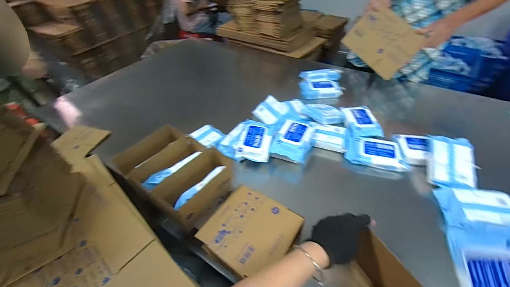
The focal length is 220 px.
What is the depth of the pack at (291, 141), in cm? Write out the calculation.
Edge pixels: (298, 121), (287, 161)
True span ≈ 13.7 cm
Apparent span = √((298 - 287)² + (161 - 121)²) = 41 px
Distance = focal length · true span / apparent span = 220 · 13.7 / 41 = 73.5 cm
